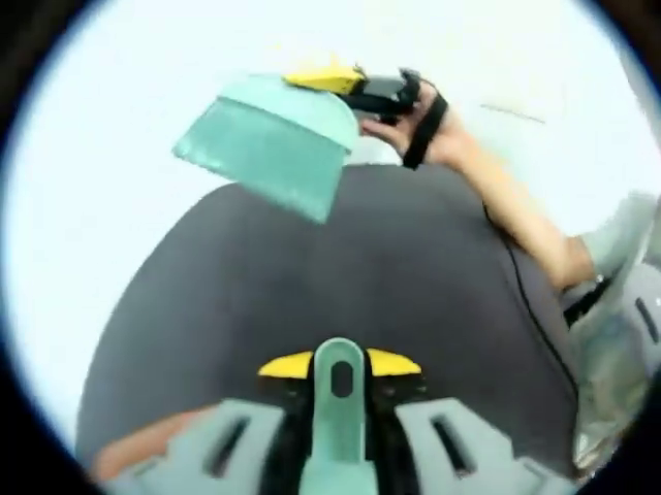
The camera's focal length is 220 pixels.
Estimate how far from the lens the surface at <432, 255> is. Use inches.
8.7 in
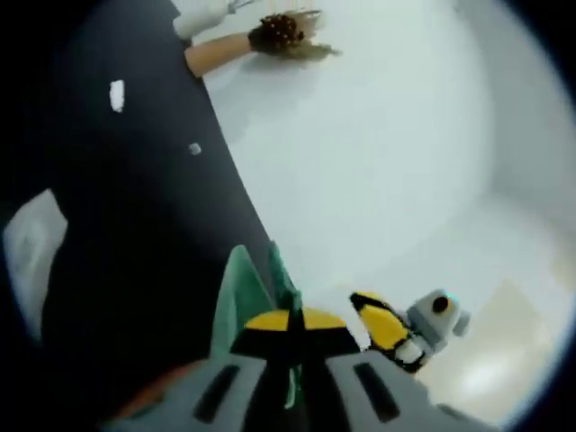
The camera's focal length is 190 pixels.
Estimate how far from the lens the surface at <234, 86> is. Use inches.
16.0 in
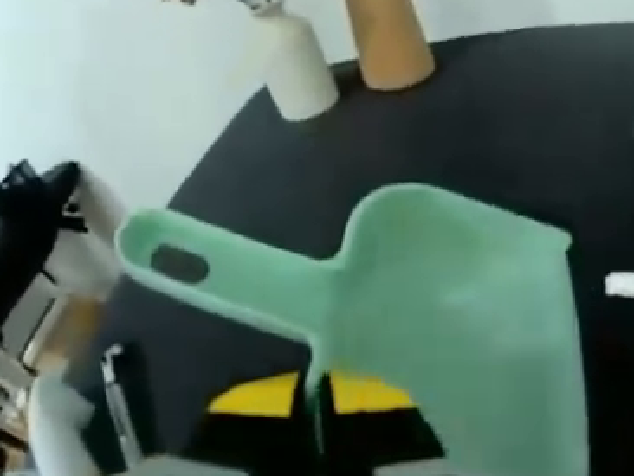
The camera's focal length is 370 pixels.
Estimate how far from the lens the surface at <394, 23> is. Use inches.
12.5 in
